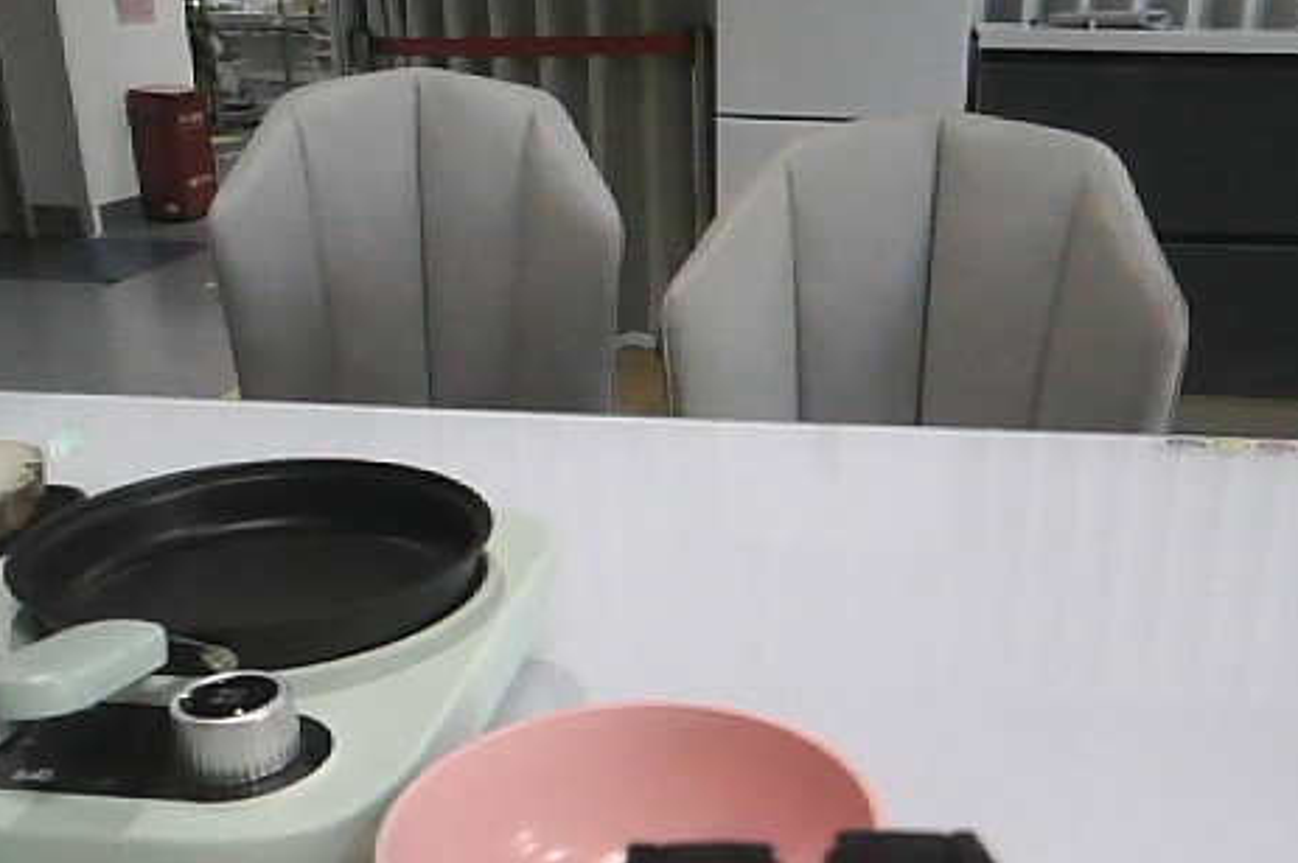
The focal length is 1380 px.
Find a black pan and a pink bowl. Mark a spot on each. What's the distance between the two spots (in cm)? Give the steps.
Black pan: at (295, 561), depth ≈ 53.8 cm
Pink bowl: at (528, 819), depth ≈ 40.7 cm
Offset in the image plane ≈ 13.7 cm
Depth offset = 53.8 - 40.7 = 13.1 cm
Straight-line distance = √(offset in the image plane² + depth offset²) = √(13.7² + 13.1²) = 19.0 cm
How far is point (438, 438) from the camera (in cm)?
87.2
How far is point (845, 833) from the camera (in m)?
0.11
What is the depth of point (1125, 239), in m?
1.24
